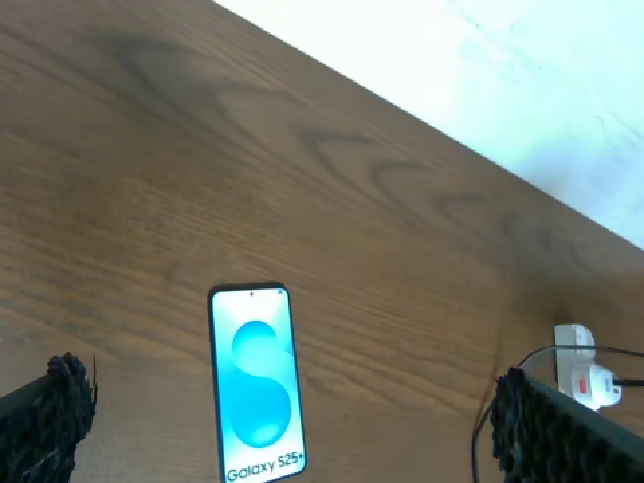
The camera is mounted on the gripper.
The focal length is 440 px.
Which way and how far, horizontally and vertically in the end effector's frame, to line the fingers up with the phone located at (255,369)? Left by 3.1 centimeters, down by 18.4 centimeters.
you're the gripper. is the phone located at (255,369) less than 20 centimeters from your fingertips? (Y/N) N.
